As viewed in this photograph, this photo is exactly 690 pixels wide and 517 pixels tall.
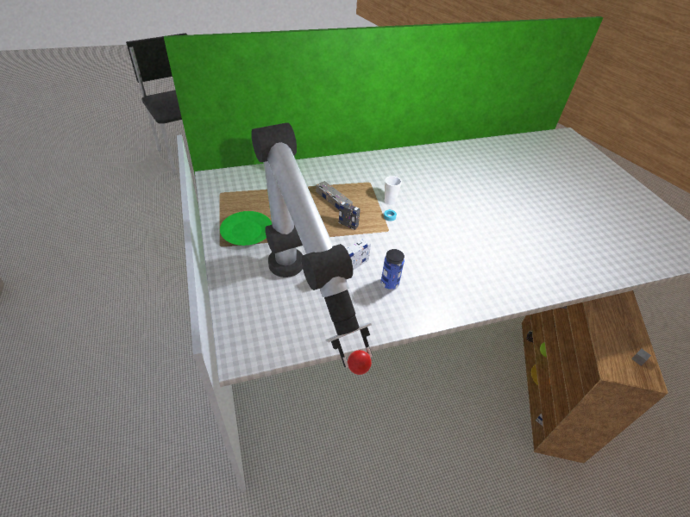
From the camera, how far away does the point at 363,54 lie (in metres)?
1.894

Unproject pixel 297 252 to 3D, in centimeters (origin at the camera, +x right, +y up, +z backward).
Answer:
(-16.7, 2.0, -155.9)

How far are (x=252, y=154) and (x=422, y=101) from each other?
861 mm

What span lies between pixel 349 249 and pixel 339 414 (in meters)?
0.990

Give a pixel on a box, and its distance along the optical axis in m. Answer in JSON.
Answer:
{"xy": [331, 195], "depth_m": 1.795}

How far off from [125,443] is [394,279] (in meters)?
1.461

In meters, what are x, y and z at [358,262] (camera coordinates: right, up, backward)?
(0.047, -0.014, -1.555)

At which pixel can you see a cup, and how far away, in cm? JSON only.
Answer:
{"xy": [392, 189], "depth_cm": 176.9}

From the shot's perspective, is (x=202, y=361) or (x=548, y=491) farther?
(x=548, y=491)

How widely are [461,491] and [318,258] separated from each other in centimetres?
141.7

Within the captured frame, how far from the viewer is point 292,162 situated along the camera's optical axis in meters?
1.206

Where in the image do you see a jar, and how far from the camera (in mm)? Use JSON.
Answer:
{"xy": [392, 269], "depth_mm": 1431}

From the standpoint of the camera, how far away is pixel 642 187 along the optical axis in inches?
80.03

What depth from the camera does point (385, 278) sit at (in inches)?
58.08

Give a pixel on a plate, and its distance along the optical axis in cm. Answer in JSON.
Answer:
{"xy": [245, 227], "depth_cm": 168.0}

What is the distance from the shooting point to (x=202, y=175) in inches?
75.15

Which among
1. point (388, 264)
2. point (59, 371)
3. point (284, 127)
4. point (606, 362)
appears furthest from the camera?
point (59, 371)

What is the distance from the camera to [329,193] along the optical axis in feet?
5.914

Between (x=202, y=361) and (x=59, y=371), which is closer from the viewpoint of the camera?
(x=202, y=361)

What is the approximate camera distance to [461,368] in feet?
7.646

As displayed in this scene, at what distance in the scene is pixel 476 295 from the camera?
151.0 centimetres
